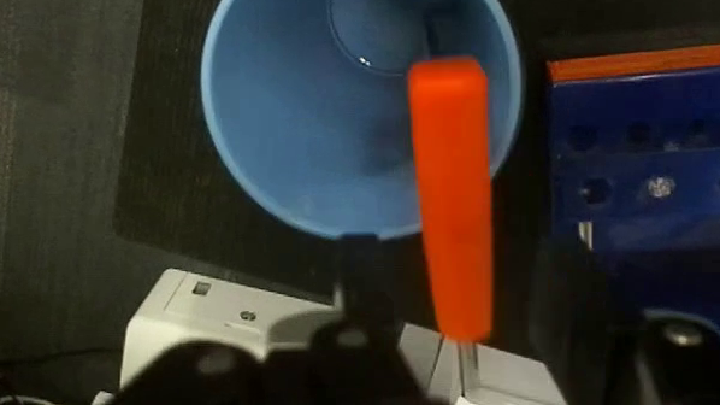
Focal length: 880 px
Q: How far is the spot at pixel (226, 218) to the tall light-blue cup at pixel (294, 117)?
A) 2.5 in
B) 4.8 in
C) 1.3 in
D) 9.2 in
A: B
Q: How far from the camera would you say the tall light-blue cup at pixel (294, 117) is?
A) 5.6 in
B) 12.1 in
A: B
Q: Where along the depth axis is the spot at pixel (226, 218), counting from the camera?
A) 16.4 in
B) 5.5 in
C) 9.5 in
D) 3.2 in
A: A
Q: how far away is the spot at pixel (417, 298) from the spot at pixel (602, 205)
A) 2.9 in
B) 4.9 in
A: B
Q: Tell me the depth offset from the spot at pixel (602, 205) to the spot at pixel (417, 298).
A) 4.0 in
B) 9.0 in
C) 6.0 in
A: A
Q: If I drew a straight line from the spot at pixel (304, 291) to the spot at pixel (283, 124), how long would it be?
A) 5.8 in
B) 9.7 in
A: A
